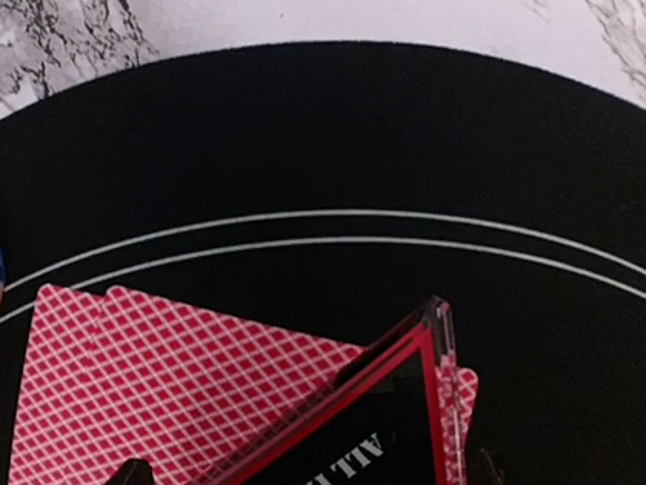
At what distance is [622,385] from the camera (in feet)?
0.382

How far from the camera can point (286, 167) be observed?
0.124 meters

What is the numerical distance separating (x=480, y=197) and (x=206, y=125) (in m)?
0.069

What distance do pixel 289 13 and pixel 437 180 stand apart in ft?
0.199

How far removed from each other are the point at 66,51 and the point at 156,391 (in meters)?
0.096

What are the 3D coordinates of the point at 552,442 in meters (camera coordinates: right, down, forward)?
(0.055, 0.048, 0.113)

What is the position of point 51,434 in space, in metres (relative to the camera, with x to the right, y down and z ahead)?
(-0.064, 0.047, 0.110)

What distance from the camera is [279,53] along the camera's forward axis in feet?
0.426

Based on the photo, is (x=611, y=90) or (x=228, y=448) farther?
(x=611, y=90)

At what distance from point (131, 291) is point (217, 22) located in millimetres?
75

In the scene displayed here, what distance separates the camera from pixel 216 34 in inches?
5.24

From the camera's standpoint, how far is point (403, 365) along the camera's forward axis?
0.096 m

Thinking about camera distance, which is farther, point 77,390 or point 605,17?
point 605,17

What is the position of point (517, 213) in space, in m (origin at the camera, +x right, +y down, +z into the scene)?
(0.048, -0.007, 0.124)

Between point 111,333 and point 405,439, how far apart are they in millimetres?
69

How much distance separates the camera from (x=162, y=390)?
0.113m

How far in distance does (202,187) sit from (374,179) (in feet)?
0.133

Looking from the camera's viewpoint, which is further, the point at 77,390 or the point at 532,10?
the point at 532,10

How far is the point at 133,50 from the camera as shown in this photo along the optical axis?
5.18 inches

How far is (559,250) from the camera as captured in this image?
4.81 inches

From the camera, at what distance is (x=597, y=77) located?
0.135 metres
